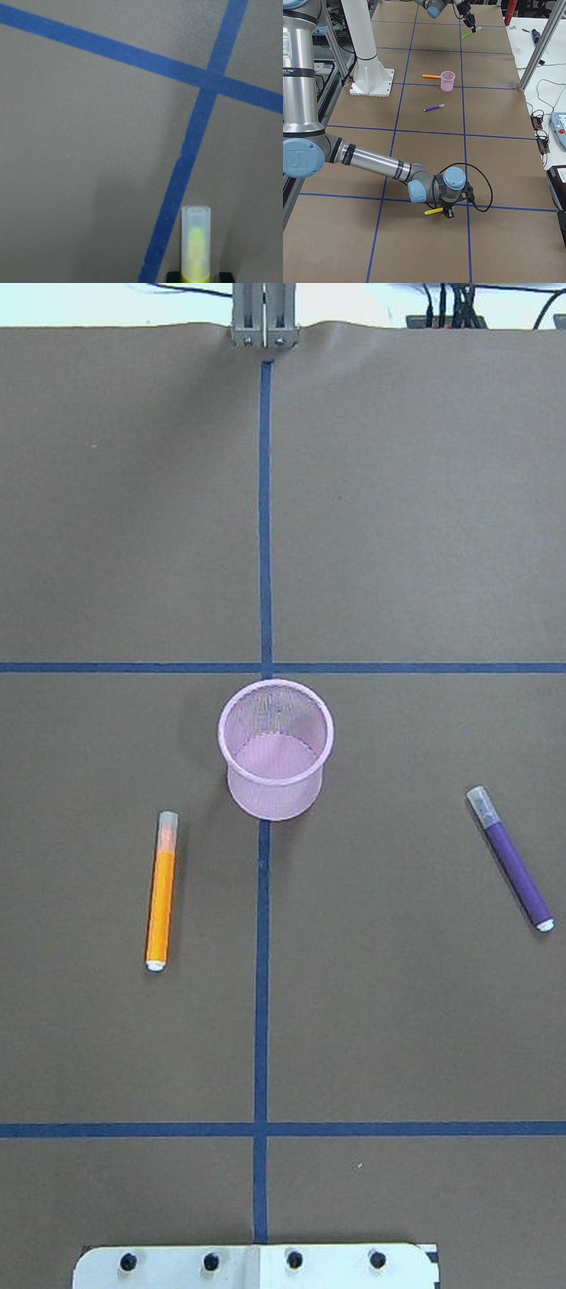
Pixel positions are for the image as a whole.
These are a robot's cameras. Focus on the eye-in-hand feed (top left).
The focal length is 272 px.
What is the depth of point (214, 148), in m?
0.153
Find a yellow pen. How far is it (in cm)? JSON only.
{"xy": [195, 241], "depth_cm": 14.8}
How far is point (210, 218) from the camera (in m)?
0.156
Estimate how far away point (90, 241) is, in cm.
15.7
